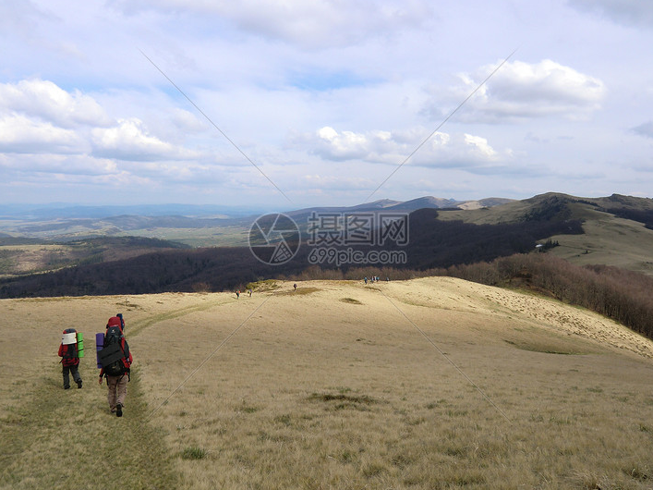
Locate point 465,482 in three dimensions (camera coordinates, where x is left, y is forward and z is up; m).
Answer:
(-3.11, 7.73, -5.35)

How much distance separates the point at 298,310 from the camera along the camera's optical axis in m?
47.2

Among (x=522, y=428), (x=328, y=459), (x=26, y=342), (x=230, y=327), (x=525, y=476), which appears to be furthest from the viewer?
(x=230, y=327)

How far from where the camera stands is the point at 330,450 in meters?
9.83

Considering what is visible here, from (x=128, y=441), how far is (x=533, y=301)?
8383cm

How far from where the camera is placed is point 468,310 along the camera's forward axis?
61.3m

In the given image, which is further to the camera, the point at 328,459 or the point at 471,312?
the point at 471,312

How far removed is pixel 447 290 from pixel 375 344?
43.6 meters

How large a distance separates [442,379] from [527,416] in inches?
324

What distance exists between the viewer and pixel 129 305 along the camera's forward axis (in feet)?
143

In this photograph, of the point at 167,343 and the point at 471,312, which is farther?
the point at 471,312

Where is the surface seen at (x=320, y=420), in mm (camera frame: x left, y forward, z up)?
(230, 12639, -6478)

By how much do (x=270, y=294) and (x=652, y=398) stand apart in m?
51.0

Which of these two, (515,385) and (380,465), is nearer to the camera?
(380,465)

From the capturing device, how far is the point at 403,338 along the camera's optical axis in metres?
37.6

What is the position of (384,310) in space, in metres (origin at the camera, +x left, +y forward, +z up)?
(-8.96, 52.66, -10.27)

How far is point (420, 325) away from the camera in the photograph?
45300 mm

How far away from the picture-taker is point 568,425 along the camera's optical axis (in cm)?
1151

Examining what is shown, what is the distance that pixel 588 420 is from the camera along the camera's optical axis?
40.0 feet

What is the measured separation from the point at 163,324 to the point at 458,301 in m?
52.5

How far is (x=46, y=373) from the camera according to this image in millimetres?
18073

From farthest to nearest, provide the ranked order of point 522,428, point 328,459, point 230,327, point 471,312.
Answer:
point 471,312
point 230,327
point 522,428
point 328,459

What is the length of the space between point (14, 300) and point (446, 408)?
5269 cm
